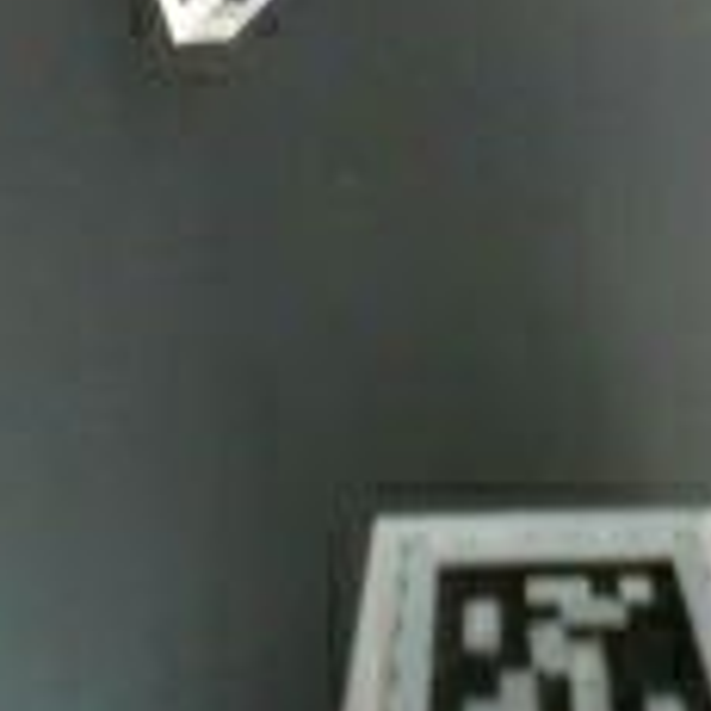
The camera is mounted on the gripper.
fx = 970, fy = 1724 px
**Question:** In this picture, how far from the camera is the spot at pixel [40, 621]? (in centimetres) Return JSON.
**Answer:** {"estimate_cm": 19.1}

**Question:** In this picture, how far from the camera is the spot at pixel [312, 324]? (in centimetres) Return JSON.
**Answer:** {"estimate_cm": 18.0}

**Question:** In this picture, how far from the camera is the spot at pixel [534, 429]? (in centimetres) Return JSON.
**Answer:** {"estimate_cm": 17.8}

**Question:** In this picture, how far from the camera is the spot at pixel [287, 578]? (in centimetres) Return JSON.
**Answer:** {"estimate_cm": 18.6}

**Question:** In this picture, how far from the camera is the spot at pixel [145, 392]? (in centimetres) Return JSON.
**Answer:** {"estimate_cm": 18.5}

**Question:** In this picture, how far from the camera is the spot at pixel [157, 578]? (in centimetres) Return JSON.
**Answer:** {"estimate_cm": 18.8}

